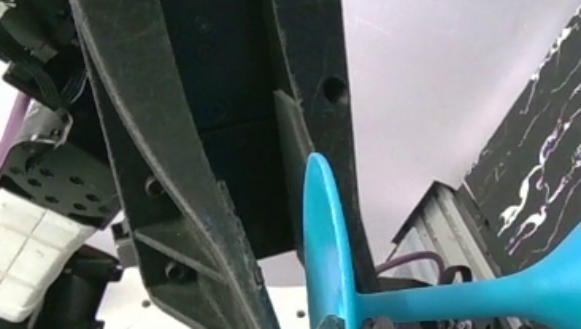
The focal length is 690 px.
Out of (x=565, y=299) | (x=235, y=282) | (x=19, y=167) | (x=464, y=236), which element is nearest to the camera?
(x=565, y=299)

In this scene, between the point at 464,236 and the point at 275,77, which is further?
the point at 464,236

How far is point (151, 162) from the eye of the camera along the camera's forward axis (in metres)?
0.189

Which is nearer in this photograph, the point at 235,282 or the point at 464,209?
the point at 235,282

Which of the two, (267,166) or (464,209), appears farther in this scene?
(464,209)

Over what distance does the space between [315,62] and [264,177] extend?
0.039 metres

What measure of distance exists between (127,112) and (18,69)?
140 millimetres

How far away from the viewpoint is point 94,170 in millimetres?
333

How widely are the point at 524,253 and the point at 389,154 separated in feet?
0.750

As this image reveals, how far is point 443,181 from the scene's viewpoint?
0.786 meters

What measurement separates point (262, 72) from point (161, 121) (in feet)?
0.127

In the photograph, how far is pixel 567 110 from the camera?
2.030 ft

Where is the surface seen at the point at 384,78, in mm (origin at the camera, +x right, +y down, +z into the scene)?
(102, -90, 737)

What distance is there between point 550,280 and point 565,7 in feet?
2.024

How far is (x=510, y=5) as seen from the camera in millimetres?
707

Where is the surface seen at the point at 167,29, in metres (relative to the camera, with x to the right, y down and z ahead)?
(-0.033, -0.037, 0.203)

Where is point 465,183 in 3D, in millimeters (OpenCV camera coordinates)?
(192, 20, 738)

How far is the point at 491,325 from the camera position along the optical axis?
57.1cm

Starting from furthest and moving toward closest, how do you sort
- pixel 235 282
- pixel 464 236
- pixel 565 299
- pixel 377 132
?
1. pixel 377 132
2. pixel 464 236
3. pixel 235 282
4. pixel 565 299

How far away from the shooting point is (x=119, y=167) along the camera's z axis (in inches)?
8.41

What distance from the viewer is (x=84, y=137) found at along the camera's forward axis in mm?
326

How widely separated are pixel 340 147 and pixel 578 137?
455 millimetres

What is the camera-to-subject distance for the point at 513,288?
158 mm
